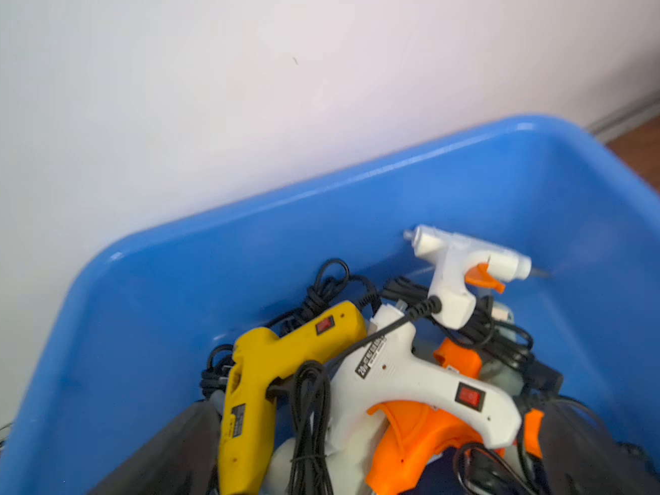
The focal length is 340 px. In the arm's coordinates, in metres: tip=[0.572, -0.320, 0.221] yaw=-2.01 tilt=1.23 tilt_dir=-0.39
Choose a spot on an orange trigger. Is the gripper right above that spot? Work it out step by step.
Orange trigger: at (476, 277)
Spot straight below the gripper: (405, 480)
Error right in the image ≈ 0.057 m
Error up in the image ≈ 0.102 m
Image right, in the arm's axes = (cos(yaw), sin(yaw)) = (cos(-2.01), sin(-2.01)) = (-0.425, -0.905)
Image up, in the arm's axes = (-sin(yaw), cos(yaw)) = (0.905, -0.425)
Move = error right × image right + error up × image up = 0.057 × (-0.425, -0.905) + 0.102 × (0.905, -0.425) = (0.068, -0.095) m
Target = tip + move = (0.572, -0.320) + (0.068, -0.095) = (0.640, -0.415) m
Length of the move = √(0.068² + (-0.095)²) = 0.117 m
Lined up (within 0.02 m)? 0.117 ≥ 0.02, so no
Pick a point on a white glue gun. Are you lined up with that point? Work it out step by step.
White glue gun: at (382, 374)
Spot straight below the gripper: (405, 480)
Error right in the image ≈ -0.010 m
Error up in the image ≈ 0.046 m
Image right, in the arm's axes = (cos(yaw), sin(yaw)) = (cos(-2.01), sin(-2.01)) = (-0.425, -0.905)
Image up, in the arm's axes = (-sin(yaw), cos(yaw)) = (0.905, -0.425)
Move = error right × image right + error up × image up = -0.010 × (-0.425, -0.905) + 0.046 × (0.905, -0.425) = (0.046, -0.010) m
Target = tip + move = (0.572, -0.320) + (0.046, -0.010) = (0.618, -0.330) m
Length of the move = √(0.046² + (-0.010)²) = 0.047 m
Lined up (within 0.02 m)? 0.047 ≥ 0.02, so no
